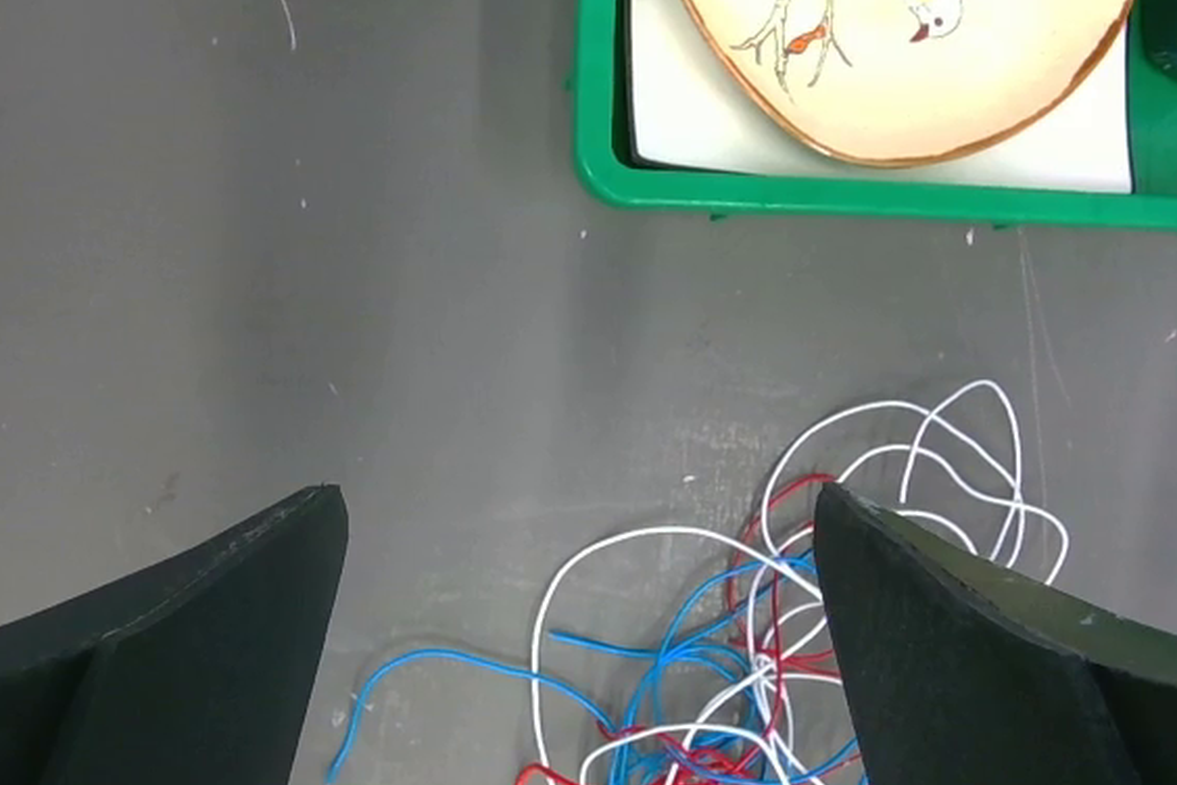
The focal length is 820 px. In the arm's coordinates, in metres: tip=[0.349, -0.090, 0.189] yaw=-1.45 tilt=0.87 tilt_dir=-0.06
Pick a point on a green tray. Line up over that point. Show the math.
Green tray: at (1175, 122)
Going straight down, the gripper lands at: (488, 440)
Gap right in the picture ≈ 0.305 m
Gap up in the picture ≈ 0.137 m
Picture right, in the arm's axes = (cos(yaw), sin(yaw)) = (cos(-1.45), sin(-1.45)) = (0.121, -0.993)
Picture up, in the arm's axes = (-sin(yaw), cos(yaw)) = (0.993, 0.121)
Move = gap right · picture right + gap up · picture up = 0.305 · (0.121, -0.993) + 0.137 · (0.993, 0.121) = (0.173, -0.286) m
Goal = tip + move = (0.349, -0.090) + (0.173, -0.286) = (0.522, -0.376) m
Distance to move = √(0.173² + (-0.286)²) = 0.334 m
Lined up already (within 0.02 m)? 0.334 ≥ 0.02, so no
